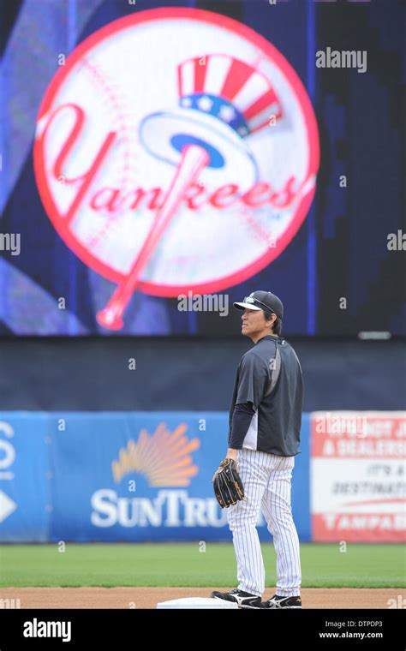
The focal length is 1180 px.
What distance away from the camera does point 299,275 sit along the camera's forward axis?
47.7 feet

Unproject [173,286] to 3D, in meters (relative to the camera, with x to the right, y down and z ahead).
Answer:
(-0.36, -0.48, 14.52)

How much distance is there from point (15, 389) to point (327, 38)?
227 inches

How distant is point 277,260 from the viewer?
14.6 meters

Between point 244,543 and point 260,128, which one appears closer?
point 244,543

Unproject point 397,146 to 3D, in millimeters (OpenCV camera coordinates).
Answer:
(2404, -2203, 14555)

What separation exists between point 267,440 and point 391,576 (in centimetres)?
364

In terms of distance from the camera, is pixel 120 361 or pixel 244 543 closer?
pixel 244 543

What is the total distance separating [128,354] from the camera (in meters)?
14.5

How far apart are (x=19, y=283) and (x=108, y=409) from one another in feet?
6.13

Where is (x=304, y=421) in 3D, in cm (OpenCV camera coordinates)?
(117, 111, 1360)

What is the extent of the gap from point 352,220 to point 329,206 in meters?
0.34

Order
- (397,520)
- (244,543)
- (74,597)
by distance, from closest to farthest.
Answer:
(244,543)
(74,597)
(397,520)

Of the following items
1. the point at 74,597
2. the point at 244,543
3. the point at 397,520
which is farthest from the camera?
the point at 397,520

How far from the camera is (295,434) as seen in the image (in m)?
7.20

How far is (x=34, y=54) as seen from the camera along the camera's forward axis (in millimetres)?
14461

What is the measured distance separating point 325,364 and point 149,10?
16.0 feet

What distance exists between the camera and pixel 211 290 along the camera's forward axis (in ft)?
47.7

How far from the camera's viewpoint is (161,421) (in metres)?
13.7

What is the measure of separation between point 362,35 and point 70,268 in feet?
15.0

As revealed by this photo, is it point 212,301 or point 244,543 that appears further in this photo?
point 212,301

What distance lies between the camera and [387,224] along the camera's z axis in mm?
14484

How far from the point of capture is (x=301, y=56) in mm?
14578
